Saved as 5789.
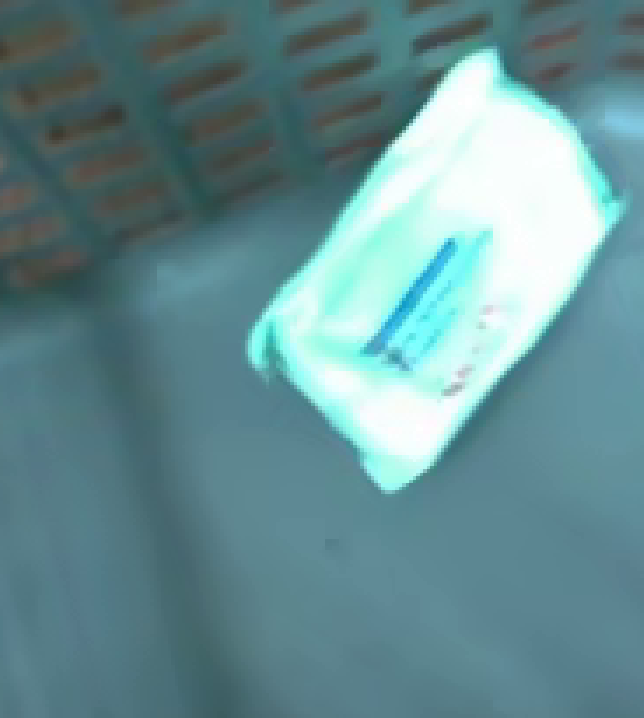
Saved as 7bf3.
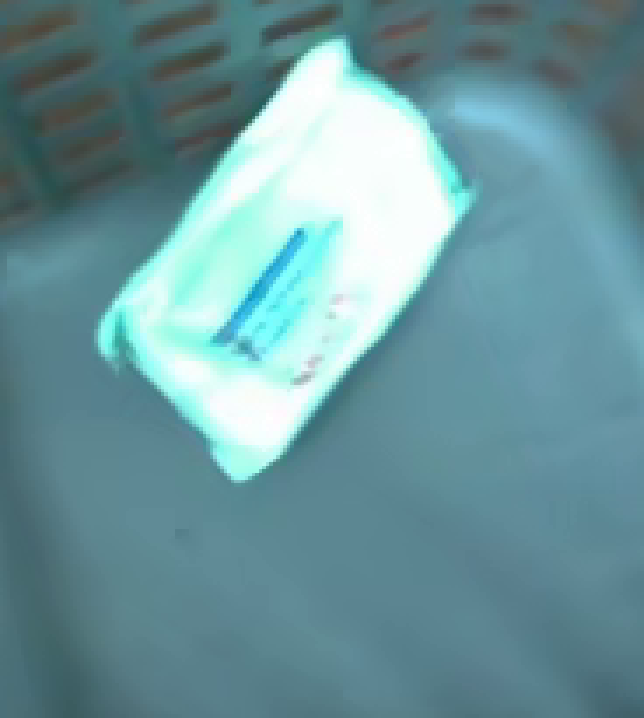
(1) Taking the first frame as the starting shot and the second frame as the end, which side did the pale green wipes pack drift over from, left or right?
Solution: right
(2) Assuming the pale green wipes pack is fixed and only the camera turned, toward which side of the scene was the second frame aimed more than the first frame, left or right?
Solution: right
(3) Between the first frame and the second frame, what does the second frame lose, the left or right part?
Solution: left
